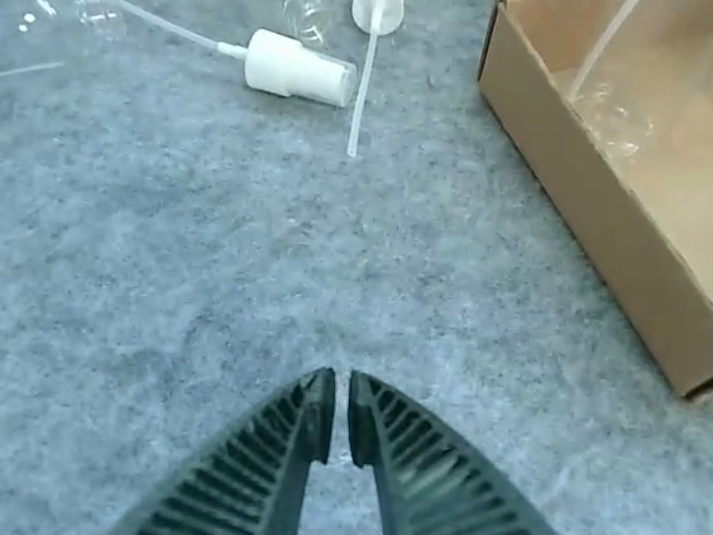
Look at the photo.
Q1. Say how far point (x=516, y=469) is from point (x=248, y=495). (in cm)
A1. ~10.1cm.

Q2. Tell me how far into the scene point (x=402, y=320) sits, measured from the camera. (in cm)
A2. ~18.9cm.

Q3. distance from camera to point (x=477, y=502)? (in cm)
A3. ~8.7cm.

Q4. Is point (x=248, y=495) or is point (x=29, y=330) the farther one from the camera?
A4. Point (x=29, y=330).

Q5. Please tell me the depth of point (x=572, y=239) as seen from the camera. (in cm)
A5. ~20.6cm.

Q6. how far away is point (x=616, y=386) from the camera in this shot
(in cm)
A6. ~17.7cm.

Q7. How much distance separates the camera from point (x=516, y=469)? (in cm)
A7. ~16.4cm.

